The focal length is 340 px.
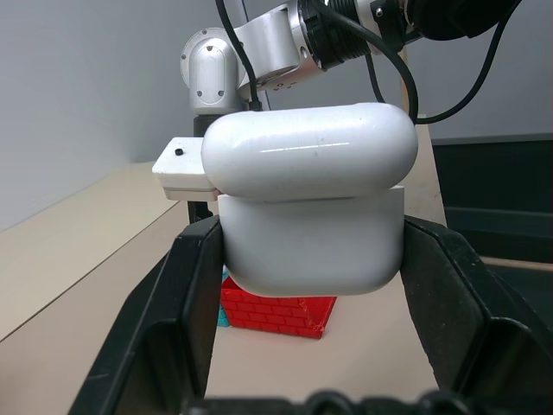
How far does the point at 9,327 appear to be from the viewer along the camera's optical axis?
0.333 meters

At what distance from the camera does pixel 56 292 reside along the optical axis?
1.229 ft

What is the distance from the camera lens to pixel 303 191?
0.260 ft

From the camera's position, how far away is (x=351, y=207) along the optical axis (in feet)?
0.283

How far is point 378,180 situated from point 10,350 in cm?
36.2

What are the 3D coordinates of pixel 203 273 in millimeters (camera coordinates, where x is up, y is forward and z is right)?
(-14, 75, -16)

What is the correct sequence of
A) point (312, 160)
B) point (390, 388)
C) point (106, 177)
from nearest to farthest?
point (312, 160) < point (390, 388) < point (106, 177)

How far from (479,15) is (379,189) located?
0.694 feet

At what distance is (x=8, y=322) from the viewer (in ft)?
1.116

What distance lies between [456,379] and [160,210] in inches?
20.64

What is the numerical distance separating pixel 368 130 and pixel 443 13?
0.205 metres

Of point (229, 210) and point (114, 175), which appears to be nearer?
point (229, 210)

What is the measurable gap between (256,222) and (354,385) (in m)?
0.138

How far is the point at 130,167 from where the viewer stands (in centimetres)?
91.3

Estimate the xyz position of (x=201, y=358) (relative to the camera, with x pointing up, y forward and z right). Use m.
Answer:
(-0.031, 0.070, -0.015)

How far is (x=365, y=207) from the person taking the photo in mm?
86

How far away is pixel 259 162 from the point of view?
75 mm

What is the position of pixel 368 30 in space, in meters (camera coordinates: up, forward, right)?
(0.129, 0.242, 0.066)

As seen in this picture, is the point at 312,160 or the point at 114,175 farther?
the point at 114,175

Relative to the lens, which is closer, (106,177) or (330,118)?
(330,118)

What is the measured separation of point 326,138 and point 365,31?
0.206 meters

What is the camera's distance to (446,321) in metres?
0.069

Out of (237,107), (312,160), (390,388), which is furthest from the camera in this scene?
(237,107)
